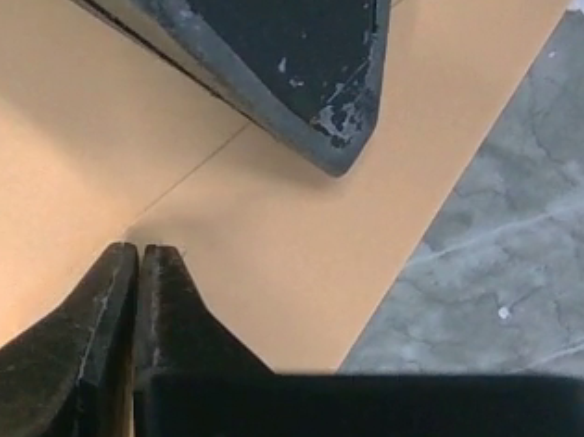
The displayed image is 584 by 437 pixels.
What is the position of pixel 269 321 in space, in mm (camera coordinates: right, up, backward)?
(-5, -20, -159)

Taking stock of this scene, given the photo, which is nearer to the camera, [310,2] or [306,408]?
[306,408]

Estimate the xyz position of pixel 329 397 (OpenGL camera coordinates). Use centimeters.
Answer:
(0.1, -0.7, -3.5)

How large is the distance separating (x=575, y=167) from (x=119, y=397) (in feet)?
0.326

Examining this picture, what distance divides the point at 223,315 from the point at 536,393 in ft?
0.408

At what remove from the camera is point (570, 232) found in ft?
0.539

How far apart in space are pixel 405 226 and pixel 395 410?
124 mm

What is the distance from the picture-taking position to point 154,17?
0.273ft

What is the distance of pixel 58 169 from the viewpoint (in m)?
0.146

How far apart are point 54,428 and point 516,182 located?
0.116 m

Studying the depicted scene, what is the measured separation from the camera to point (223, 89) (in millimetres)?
108

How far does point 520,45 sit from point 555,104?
0.014 m

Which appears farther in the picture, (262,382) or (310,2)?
(310,2)

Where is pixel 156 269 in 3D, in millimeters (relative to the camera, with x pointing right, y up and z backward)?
(-22, -8, -127)

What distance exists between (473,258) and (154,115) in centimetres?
6.8

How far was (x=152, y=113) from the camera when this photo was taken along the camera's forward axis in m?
0.146

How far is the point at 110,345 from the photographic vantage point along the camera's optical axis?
0.325 feet

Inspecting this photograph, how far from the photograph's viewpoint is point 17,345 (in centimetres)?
9.3

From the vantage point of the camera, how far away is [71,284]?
0.499 feet

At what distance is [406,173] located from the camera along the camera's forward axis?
155mm
